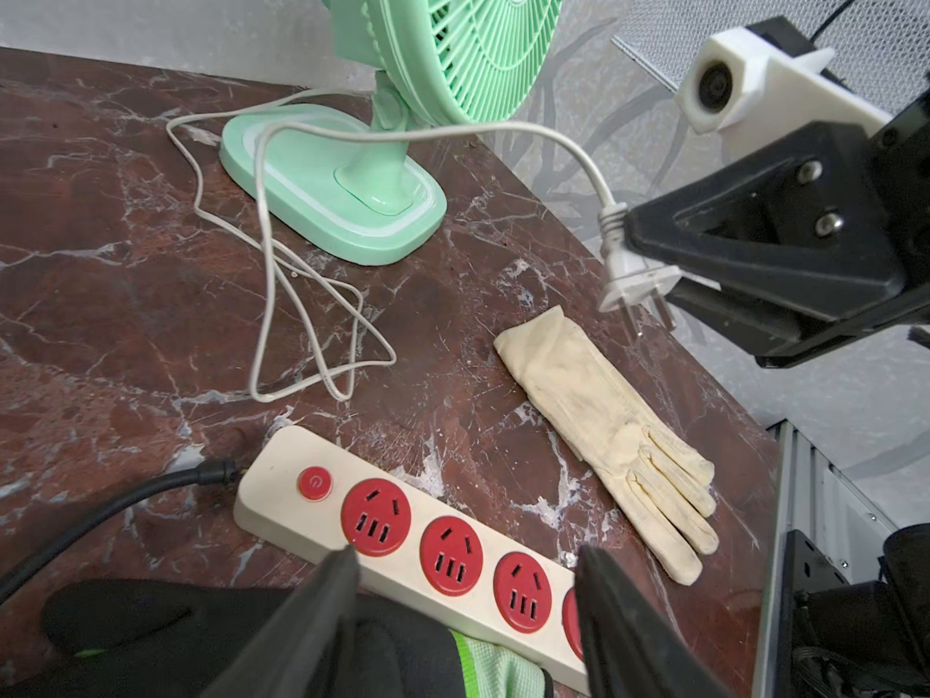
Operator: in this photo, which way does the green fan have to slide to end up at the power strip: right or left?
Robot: Left.
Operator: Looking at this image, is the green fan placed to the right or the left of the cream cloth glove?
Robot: Left.
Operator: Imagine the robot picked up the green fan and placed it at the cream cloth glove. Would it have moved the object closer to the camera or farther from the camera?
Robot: Farther.
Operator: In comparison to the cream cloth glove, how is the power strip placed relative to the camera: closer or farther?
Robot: Closer.
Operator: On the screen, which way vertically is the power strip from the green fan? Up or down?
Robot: Down.
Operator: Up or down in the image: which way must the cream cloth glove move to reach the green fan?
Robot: Up.
